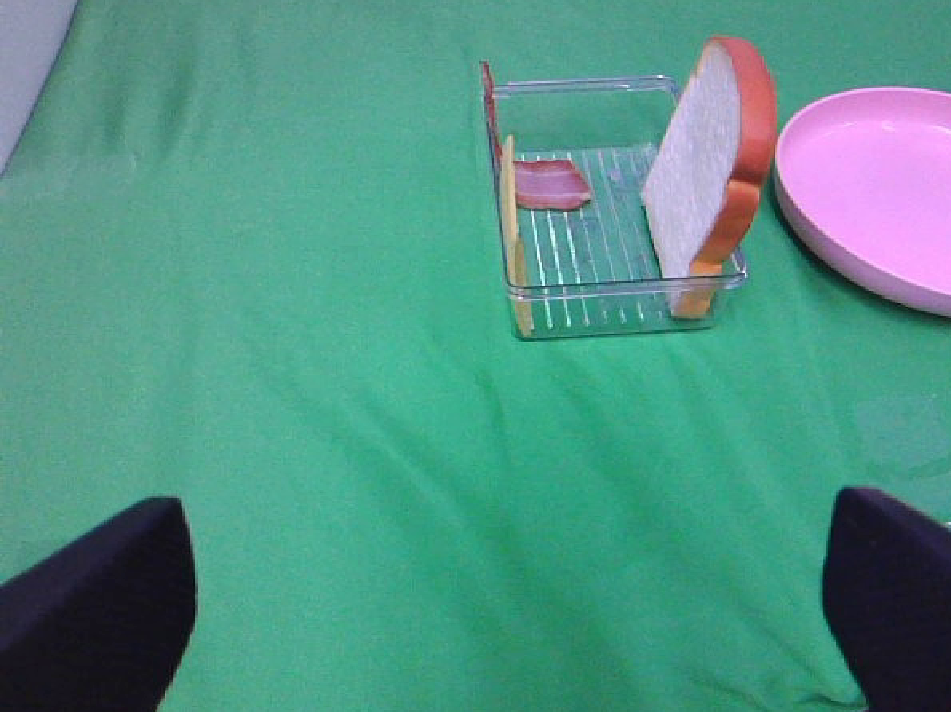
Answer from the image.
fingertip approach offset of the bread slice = 32.0 cm.
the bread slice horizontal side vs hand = Right.
